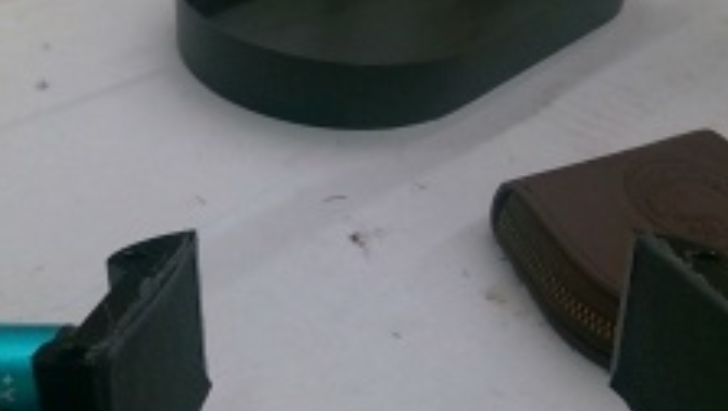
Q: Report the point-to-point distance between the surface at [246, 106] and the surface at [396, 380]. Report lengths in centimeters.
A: about 14.8 cm
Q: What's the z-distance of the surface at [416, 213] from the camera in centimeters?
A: about 26.3 cm
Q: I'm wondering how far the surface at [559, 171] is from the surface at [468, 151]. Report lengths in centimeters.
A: about 5.5 cm
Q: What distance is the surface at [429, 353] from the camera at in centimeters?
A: about 21.1 cm
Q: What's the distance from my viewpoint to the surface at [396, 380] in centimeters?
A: about 20.3 cm
